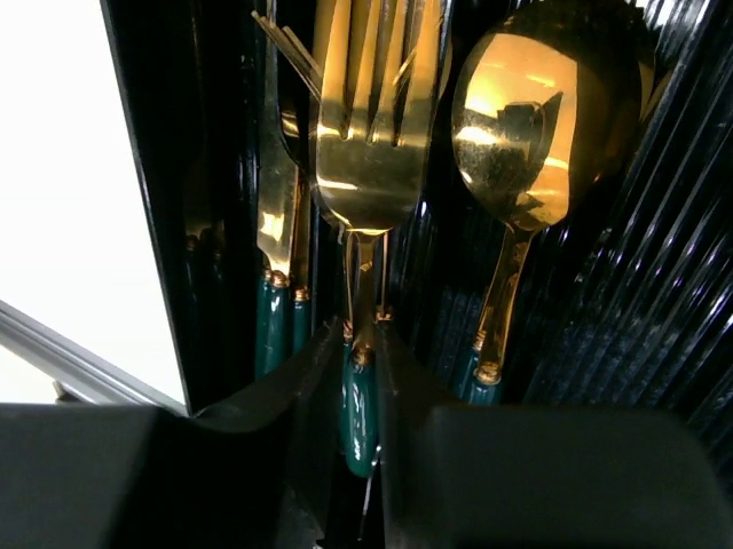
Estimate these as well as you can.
What's the spacing between the jaw tips and the teal handle near (483, 392)? Round it. Spell it out.
five centimetres
Is 3 centimetres more than the distance from the fingertips to the gold-headed fork near (367, 137)? Return a boolean.
false
